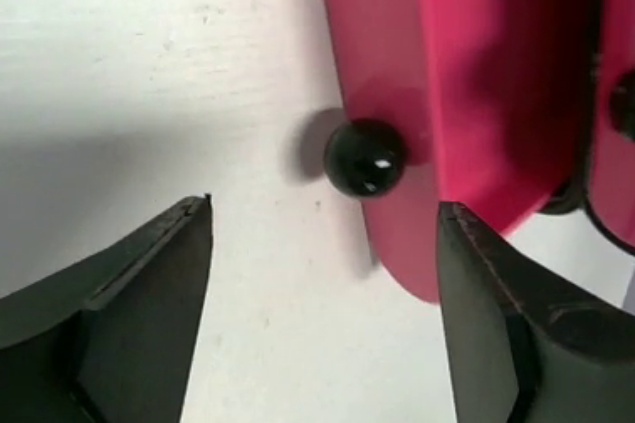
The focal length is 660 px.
the open drawer @ x=484, y=51 depth along approach from the gripper tips ... 14.2 cm
the open drawer @ x=484, y=51 horizontal offset from tool tip ... Right: 6.8 cm
